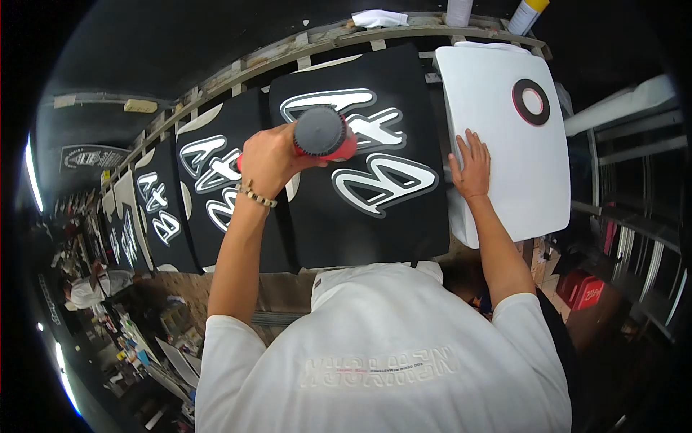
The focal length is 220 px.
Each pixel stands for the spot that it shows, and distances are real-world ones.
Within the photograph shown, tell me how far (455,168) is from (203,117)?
0.786m

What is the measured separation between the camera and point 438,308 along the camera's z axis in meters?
0.306

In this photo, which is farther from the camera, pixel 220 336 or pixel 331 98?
pixel 331 98

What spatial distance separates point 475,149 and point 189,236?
96.1 centimetres

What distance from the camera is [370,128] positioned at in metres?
0.513

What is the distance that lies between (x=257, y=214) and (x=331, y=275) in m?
0.355

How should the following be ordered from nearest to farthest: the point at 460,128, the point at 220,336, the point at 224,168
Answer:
1. the point at 220,336
2. the point at 460,128
3. the point at 224,168

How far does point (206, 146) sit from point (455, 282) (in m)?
1.188

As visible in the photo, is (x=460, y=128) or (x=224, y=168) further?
(x=224, y=168)

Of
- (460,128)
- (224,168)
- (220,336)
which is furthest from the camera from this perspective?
(224,168)

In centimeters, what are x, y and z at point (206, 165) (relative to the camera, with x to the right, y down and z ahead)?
(-50.0, -17.0, 59.2)

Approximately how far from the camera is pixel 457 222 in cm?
58.5

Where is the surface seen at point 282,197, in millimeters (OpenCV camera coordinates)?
(-207, -54, 580)

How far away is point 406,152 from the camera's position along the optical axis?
0.515m

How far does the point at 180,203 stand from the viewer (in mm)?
634

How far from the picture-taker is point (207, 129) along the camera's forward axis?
56.9cm

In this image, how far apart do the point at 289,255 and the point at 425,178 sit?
43.0cm

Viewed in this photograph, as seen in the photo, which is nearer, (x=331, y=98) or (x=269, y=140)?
(x=269, y=140)

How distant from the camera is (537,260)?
1.261 metres

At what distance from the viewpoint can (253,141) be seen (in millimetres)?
282

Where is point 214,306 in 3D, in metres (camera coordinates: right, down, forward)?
(-0.239, 0.149, 0.292)

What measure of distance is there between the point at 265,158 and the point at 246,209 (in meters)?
0.077

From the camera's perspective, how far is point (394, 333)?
26.0 cm
